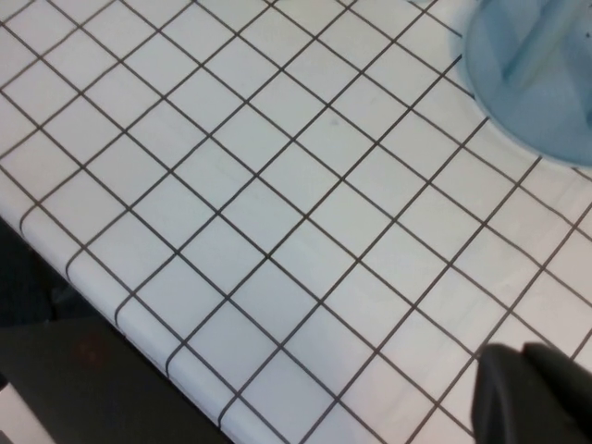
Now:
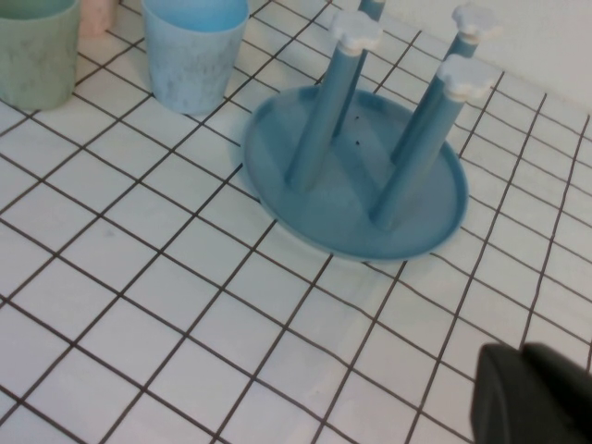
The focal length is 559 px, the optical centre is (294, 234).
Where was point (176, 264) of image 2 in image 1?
[390, 155]
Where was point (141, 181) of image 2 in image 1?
[364, 72]
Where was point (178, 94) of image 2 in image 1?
out of view
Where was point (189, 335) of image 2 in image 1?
[397, 220]
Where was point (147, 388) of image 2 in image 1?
[361, 260]
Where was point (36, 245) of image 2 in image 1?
[278, 130]
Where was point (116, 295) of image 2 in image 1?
[339, 179]
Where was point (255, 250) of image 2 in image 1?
[464, 146]
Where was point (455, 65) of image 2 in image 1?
out of view
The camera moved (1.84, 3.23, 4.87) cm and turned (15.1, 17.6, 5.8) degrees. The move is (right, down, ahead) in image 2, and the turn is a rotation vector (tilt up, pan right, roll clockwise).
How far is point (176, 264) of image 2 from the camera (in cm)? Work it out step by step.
Match in image 1: (390, 155)
Lens distortion: small
Without the rotation = (390, 155) rotated by (-15.1, -17.6, -5.8) degrees = (215, 304)
Shift in y = 304 - 264 = 40 px
Pixels from centre = 304 - 234 = 70 px
Depth = (focal length × move down - pixels from centre × move ahead) / shift = (559 × 3.23 - 70 × 4.87) / 40 = (1805.57 - 340.9) / 40 = 1464.67 / 40 = 36.6 cm
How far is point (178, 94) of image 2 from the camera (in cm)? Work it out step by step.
Match in image 1: out of view, so can't triangulate
Estimated depth ≈ 42.8 cm
